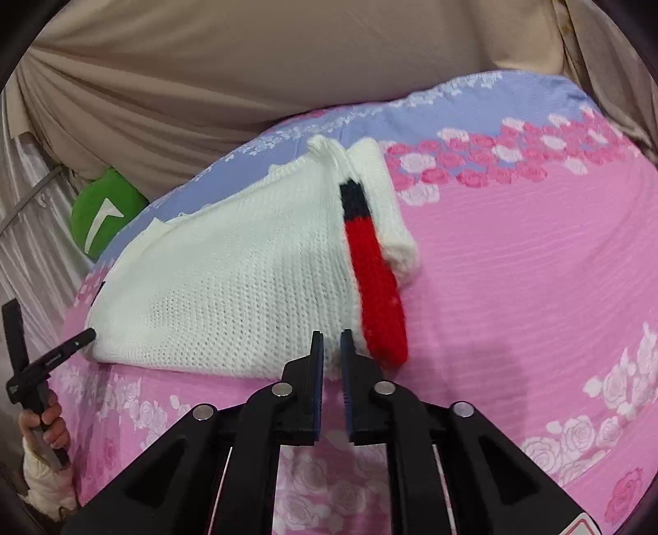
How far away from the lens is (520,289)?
0.122 m

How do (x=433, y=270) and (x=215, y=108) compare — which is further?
(x=215, y=108)

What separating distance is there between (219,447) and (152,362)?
6.88 inches

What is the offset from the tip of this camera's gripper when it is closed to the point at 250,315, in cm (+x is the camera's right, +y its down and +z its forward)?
(-5.3, -1.1, 3.0)

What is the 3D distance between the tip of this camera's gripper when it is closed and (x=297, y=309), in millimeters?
31

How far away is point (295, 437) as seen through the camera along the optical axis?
6.5 cm

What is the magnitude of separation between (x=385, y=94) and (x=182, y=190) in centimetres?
45.7

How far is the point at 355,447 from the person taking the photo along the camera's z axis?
107mm

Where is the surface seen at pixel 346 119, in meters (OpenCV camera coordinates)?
(0.028, -0.268, 0.373)

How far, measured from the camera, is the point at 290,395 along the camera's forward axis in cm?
7.5

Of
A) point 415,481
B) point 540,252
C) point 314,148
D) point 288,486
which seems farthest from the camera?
point 314,148

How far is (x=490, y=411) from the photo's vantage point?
9.2cm

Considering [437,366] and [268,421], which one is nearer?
[268,421]

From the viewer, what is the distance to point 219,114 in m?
0.453

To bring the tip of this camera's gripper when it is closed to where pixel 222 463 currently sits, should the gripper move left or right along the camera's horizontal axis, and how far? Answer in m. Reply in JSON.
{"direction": "left", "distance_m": 0.035}

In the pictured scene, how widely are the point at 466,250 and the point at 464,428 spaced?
0.129 meters

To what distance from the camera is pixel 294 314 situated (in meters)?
0.146

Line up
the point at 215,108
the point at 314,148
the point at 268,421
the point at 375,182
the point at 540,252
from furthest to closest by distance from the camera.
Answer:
the point at 215,108, the point at 314,148, the point at 375,182, the point at 540,252, the point at 268,421

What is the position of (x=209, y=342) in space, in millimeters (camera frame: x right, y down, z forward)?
(-85, 47, 162)

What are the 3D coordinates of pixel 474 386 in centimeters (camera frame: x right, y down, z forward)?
(7.2, 5.5, 10.4)

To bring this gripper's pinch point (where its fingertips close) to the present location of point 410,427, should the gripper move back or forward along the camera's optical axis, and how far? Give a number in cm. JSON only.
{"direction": "back", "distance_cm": 7.0}

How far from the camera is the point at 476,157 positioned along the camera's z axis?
0.682 ft

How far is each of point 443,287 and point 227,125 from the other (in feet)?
1.966

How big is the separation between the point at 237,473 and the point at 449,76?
1.908ft

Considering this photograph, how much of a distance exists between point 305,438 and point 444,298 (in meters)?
0.114

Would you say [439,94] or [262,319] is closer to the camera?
[262,319]

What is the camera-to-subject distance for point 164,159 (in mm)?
549
